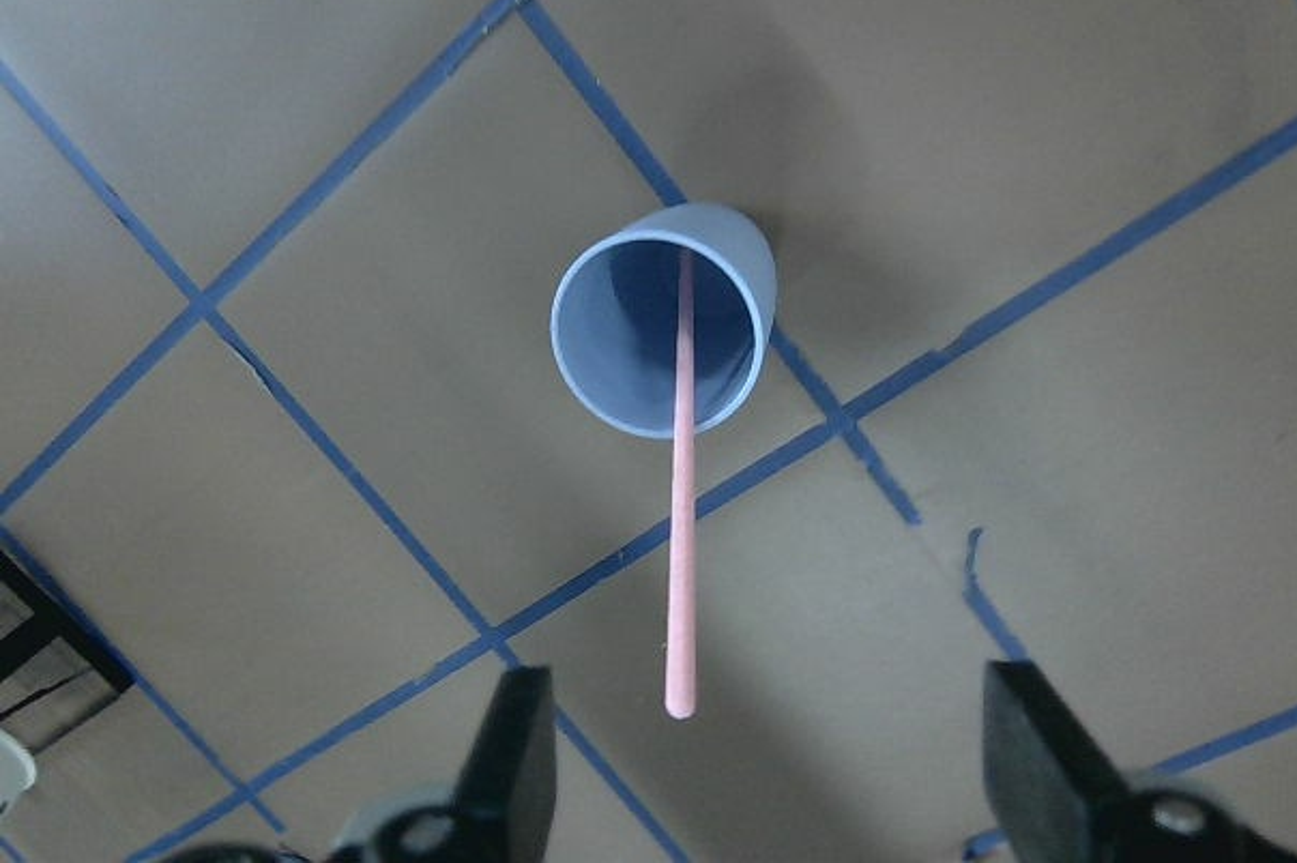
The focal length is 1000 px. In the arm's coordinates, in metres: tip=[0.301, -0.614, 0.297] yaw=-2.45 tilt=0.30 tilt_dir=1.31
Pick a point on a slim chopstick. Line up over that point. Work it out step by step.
Slim chopstick: pixel (677, 542)
Spot straight below the gripper: (883, 292)
Error right in the picture ≈ -0.057 m
Error up in the picture ≈ -0.054 m
Picture right, in the arm's axes = (cos(yaw), sin(yaw)) = (cos(-2.45), sin(-2.45)) = (-0.770, -0.638)
Picture up, in the arm's axes = (-sin(yaw), cos(yaw)) = (0.638, -0.770)
Move = error right × picture right + error up × picture up = -0.057 × (-0.770, -0.638) + (-0.054) × (0.638, -0.770) = (0.009, 0.078) m
New position = tip + move = (0.301, -0.614) + (0.009, 0.078) = (0.310, -0.536) m
Distance to move = √(0.009² + 0.078²) = 0.079 m
Lined up to begin with (within 0.02 m)? 0.079 ≥ 0.02, so no
